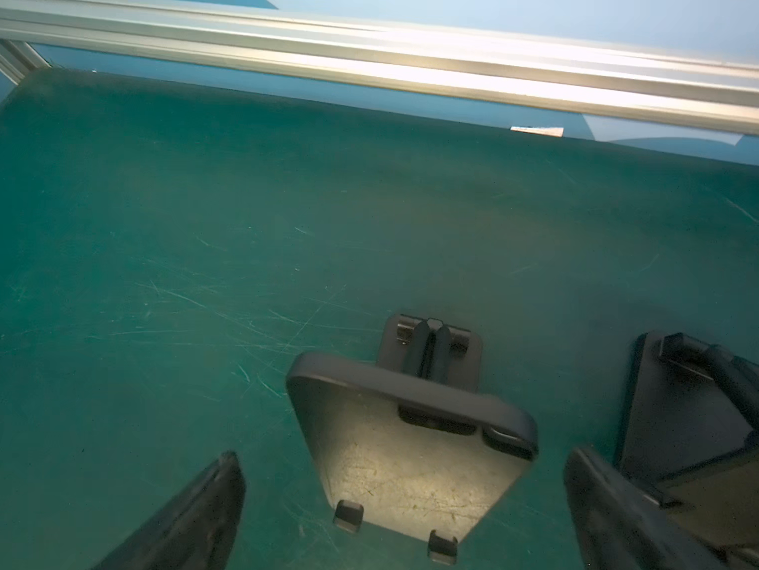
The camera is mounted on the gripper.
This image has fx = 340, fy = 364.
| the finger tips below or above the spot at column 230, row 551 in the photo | Above. |
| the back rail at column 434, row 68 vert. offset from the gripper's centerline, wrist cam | Up 11.4 cm. |
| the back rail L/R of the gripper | Right. |
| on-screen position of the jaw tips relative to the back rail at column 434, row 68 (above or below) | Below. |
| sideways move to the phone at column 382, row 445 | Left 0.4 cm. |
